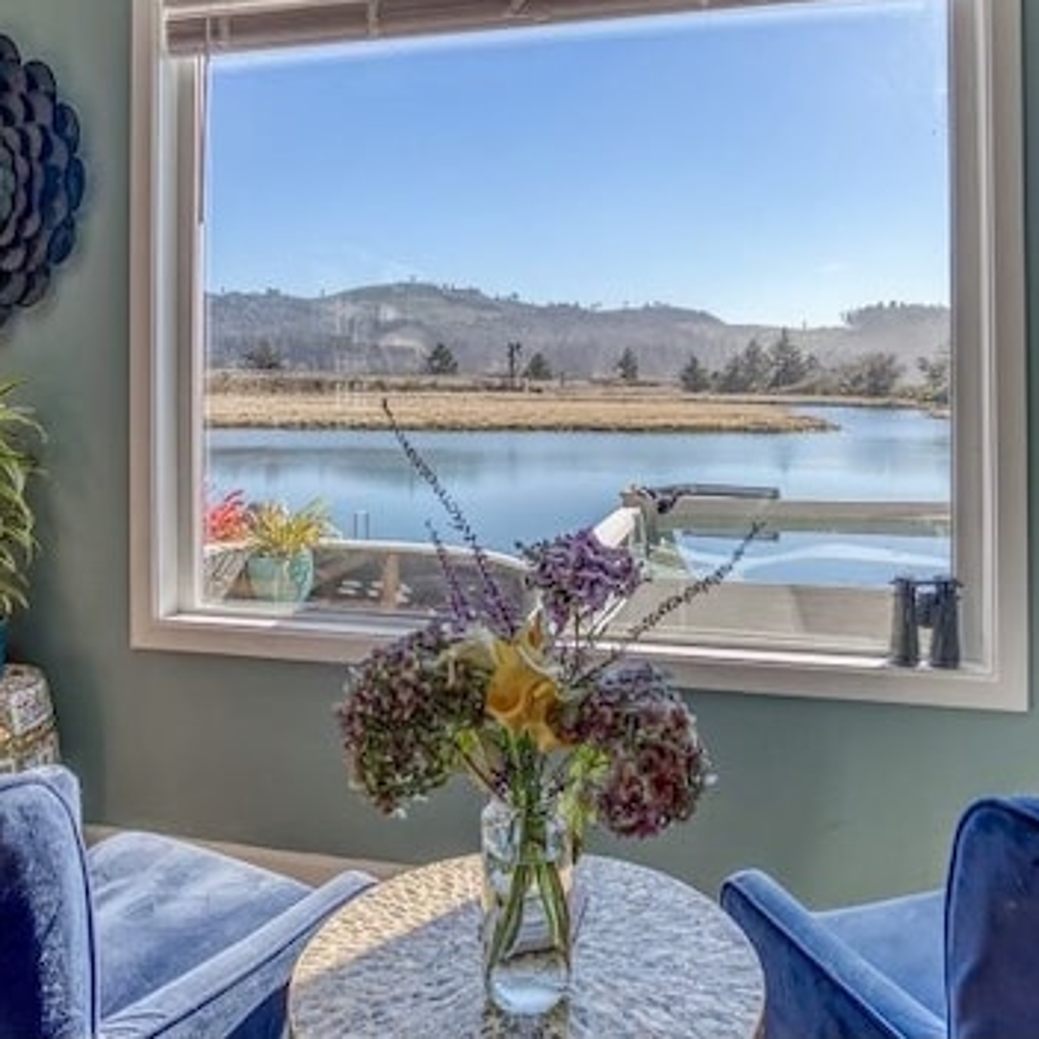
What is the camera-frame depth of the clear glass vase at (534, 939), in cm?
110.8
